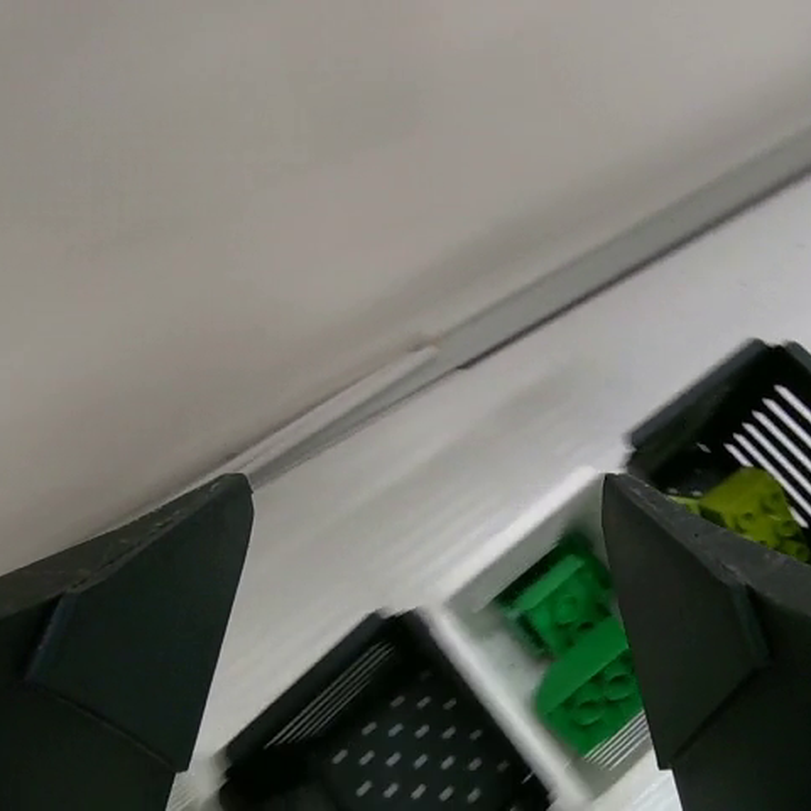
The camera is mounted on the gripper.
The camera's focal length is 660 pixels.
> To place a caption next to the green lego at <587, 696> inside the gap between the green lego at <587, 696> and the gripper, should it sit to the left or right of the green lego at <587, 696>?
left
> With the picture turned half a revolution, where would the green lego at <587, 696> lie relative to the gripper, left or right?
left
